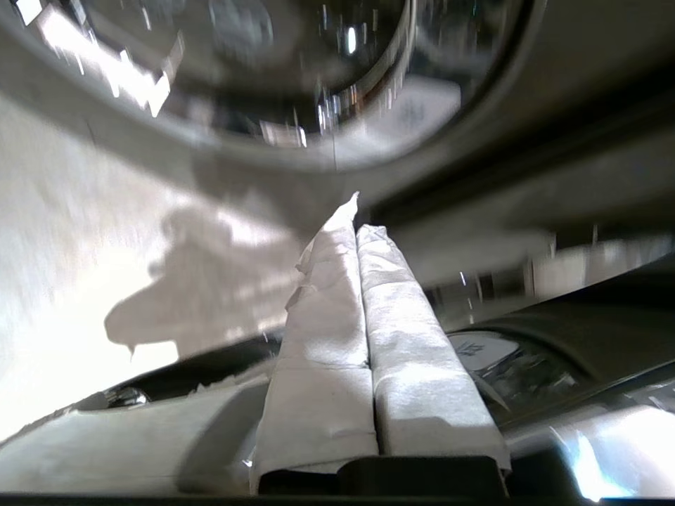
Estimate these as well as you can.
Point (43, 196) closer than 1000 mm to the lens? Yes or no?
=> Yes.
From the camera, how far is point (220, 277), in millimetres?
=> 898 mm.
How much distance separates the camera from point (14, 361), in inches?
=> Close to 30.1 in.
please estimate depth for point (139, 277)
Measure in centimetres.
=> Its depth is about 84.8 cm.
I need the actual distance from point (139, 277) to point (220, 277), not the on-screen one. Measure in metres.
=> roughly 0.151 m
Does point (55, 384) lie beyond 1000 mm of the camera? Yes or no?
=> No.
